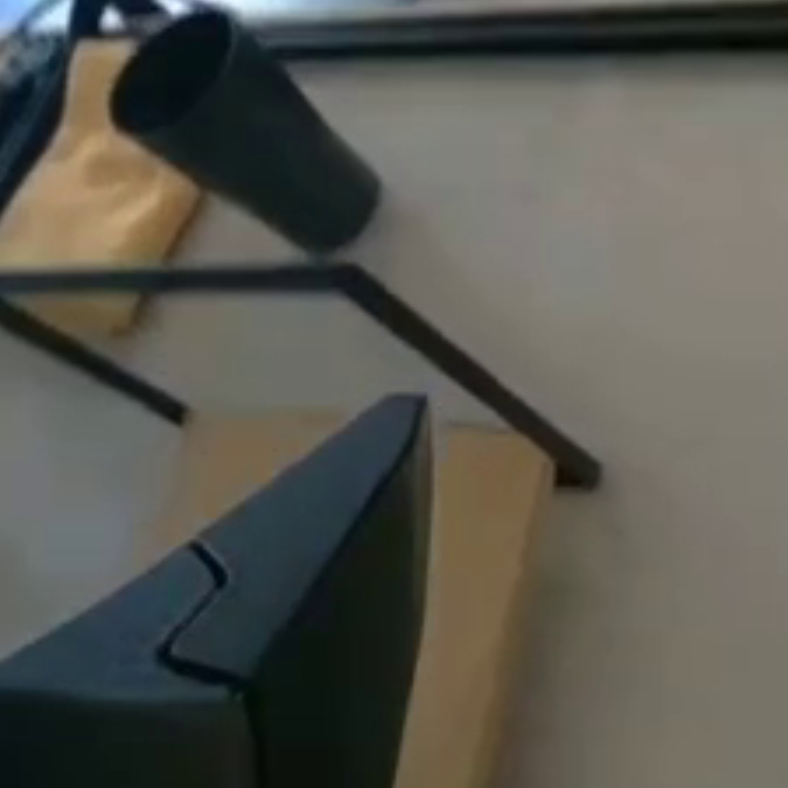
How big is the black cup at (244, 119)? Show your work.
True span ≈ 14.1 cm
Edges: (137, 48), (373, 206)
Span in the image = √((373 − 137)² + (206 − 48)²) = 284 px
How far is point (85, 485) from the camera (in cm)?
61.9
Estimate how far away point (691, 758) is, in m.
0.40
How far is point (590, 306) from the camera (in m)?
0.52
